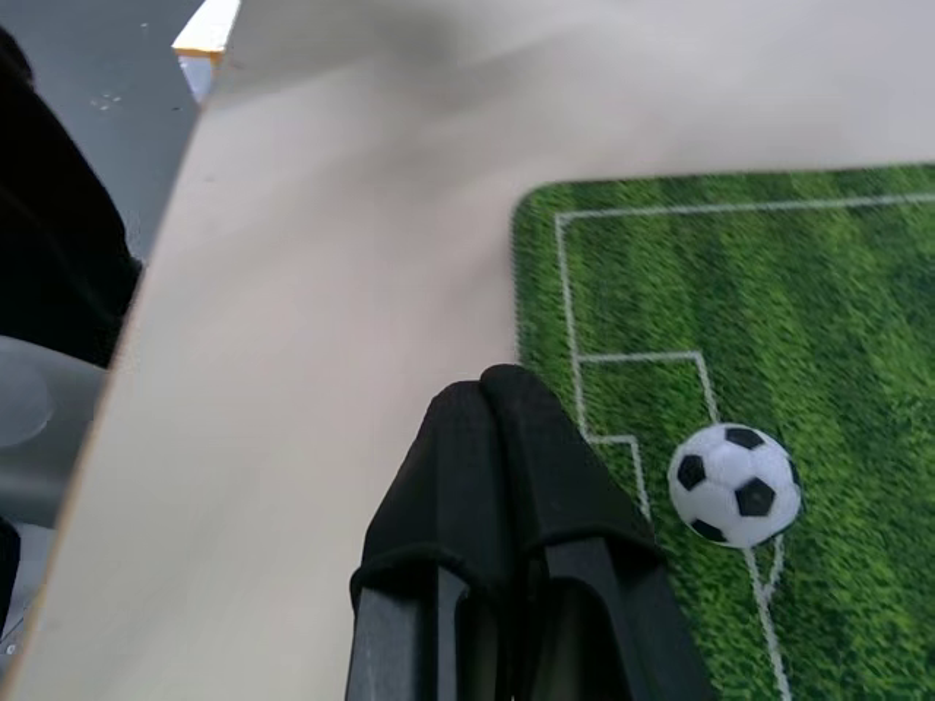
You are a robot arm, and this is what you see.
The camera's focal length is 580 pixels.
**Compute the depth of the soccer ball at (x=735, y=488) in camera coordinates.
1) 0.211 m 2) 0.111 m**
2

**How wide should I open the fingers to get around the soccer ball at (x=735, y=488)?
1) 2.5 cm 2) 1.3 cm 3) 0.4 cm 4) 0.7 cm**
1

